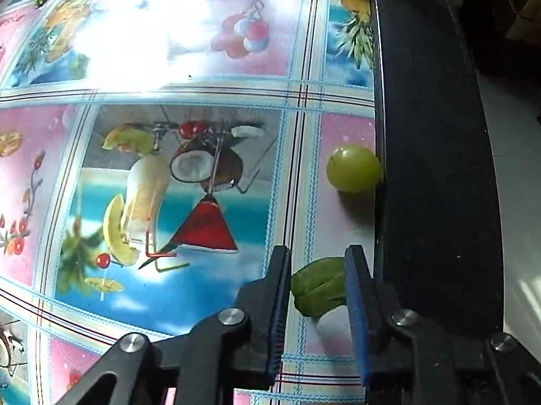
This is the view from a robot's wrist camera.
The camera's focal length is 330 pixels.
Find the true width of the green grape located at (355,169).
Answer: That'd be about 2.7 centimeters.
